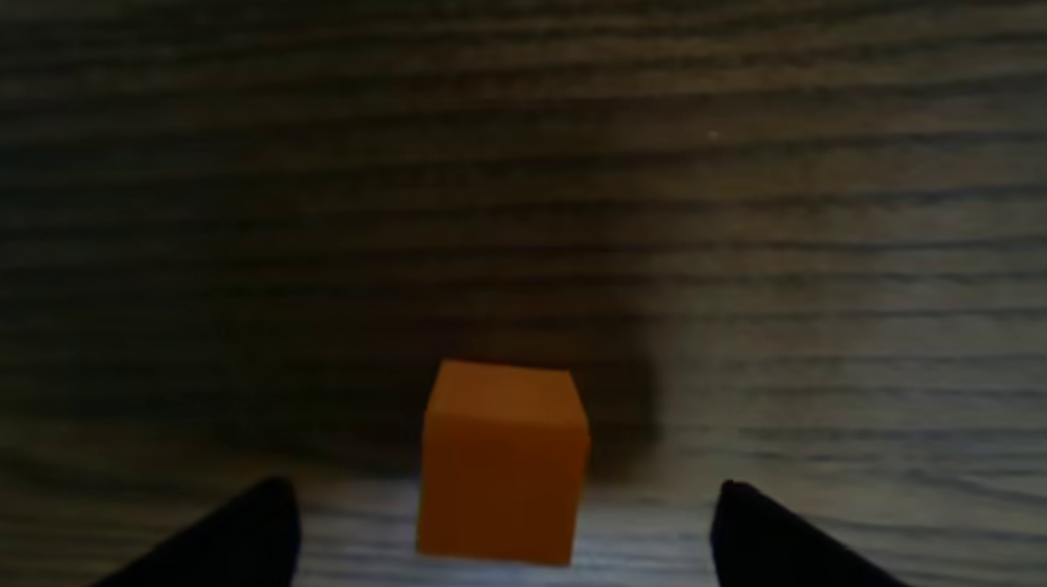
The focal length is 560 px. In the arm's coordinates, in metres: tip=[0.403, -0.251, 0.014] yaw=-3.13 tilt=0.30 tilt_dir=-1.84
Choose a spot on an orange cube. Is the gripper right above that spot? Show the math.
Orange cube: at (503, 461)
Going straight down, the gripper lands at: (500, 513)
Gap right in the image ~ 0.001 m
Gap up in the image ~ 0.014 m
Image right, in the arm's axes = (cos(yaw), sin(yaw)) = (cos(-3.13), sin(-3.13)) = (-1.000, -0.012)
Image up, in the arm's axes = (-sin(yaw), cos(yaw)) = (0.012, -1.000)
Move = gap right * image right + gap up * image up = 0.001 * (-1.000, -0.012) + 0.014 * (0.012, -1.000) = (-0.001, -0.014) m
Target = tip + move = (0.403, -0.251) + (-0.001, -0.014) = (0.402, -0.265) m
Length of the move = sqrt((-0.001)**2 + (-0.014)**2) = 0.014 m
Lined up (within 0.02 m)? 0.014 < 0.02, so yes
